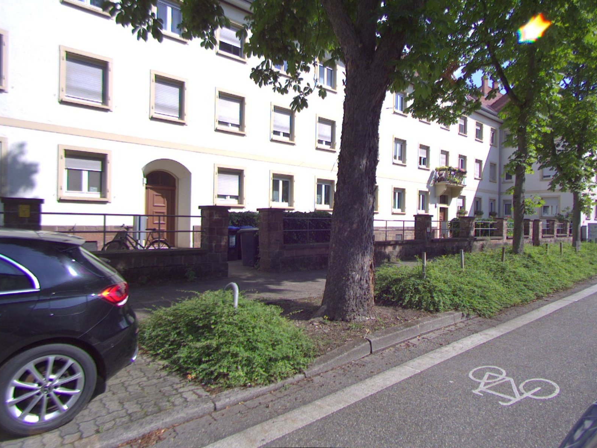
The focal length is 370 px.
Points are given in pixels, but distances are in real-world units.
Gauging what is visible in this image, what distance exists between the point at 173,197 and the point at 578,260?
46.1 ft

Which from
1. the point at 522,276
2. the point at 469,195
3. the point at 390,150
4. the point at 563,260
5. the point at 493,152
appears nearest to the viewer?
the point at 522,276

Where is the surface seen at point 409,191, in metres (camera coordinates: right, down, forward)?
(7.15, -1.99, 23.59)

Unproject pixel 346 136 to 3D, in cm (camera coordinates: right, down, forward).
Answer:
(74, -129, 564)

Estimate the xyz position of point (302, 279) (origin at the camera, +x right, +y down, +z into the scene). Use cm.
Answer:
(10, 122, 849)

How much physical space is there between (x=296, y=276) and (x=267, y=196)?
8.34 metres

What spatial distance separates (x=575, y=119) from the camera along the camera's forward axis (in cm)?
1286

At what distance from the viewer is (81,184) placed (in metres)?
12.3

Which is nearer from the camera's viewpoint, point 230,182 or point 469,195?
point 230,182

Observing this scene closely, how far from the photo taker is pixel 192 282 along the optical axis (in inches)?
311

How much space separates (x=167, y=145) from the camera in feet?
45.5

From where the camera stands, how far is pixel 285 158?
1732cm

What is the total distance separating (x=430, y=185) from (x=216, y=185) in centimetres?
1588

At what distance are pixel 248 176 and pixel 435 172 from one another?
15033mm

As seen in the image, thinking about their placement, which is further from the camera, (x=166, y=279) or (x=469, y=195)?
(x=469, y=195)

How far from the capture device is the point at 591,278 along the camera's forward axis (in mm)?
10157

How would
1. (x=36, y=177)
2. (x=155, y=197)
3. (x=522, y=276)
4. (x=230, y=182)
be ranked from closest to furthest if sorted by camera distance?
(x=522, y=276)
(x=36, y=177)
(x=155, y=197)
(x=230, y=182)

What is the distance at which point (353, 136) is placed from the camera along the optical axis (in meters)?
5.55

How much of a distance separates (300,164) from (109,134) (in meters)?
8.32

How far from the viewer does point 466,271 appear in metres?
7.23

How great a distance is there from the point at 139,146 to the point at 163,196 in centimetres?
211

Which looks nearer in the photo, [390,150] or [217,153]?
[217,153]

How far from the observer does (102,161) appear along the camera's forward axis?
12697 mm
